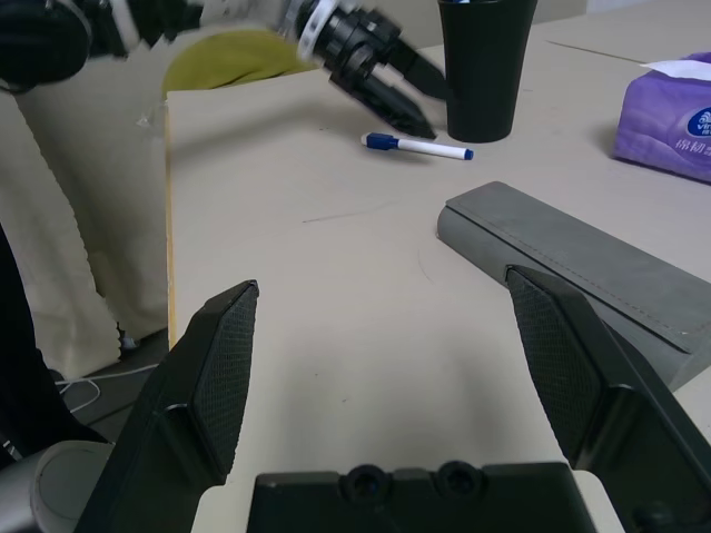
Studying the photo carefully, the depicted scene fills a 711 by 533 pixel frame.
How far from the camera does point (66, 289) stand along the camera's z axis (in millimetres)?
1127

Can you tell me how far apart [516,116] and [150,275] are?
3.629 feet

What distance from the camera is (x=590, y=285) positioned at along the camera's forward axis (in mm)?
207

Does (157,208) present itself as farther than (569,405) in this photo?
Yes

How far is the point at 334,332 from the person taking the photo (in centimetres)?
24.0

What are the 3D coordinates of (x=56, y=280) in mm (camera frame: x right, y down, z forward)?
(-773, 38, 1108)

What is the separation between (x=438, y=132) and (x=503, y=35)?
113 mm

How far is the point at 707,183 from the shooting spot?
1.051 ft

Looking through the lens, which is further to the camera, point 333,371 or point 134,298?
point 134,298

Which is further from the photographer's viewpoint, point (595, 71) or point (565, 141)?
point (595, 71)

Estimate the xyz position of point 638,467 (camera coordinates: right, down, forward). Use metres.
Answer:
(0.050, 0.035, 0.077)

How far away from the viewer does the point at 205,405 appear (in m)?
0.085

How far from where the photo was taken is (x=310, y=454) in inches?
7.15

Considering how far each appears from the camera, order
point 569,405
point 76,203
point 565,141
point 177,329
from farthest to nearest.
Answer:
point 76,203 > point 565,141 > point 177,329 > point 569,405

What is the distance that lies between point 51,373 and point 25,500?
1.113 meters

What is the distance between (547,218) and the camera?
25.7 cm

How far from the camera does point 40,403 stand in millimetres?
701

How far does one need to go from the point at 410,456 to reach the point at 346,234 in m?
0.174

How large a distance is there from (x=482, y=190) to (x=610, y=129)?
213mm

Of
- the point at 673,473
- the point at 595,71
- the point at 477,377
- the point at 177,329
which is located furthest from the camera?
the point at 595,71

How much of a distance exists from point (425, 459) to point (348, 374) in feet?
0.183

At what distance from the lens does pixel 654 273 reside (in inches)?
8.32

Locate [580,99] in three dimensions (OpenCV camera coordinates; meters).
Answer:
(0.246, -0.183, 0.478)
